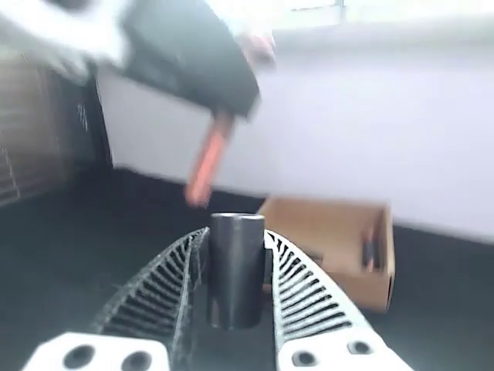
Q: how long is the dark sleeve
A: roughly 3.9 cm
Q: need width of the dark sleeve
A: roughly 1.9 cm
